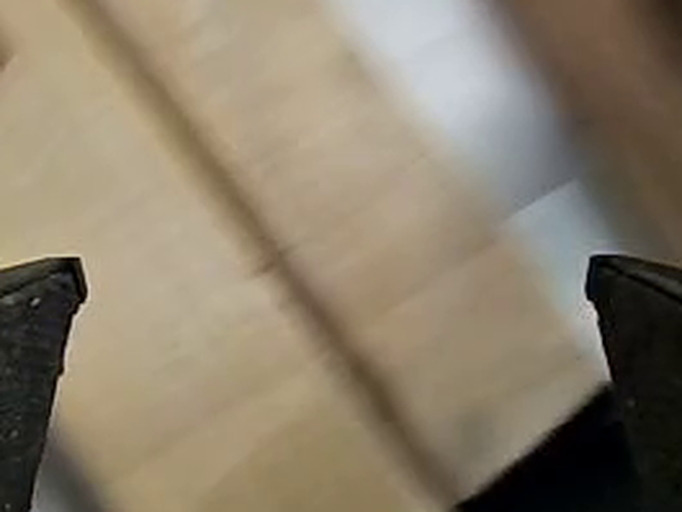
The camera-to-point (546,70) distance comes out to 0.169 m.
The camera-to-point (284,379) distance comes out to 0.120 m.
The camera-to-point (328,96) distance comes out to 0.132 m.
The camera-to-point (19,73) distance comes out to 0.119 m.
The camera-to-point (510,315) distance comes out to 0.133 m.
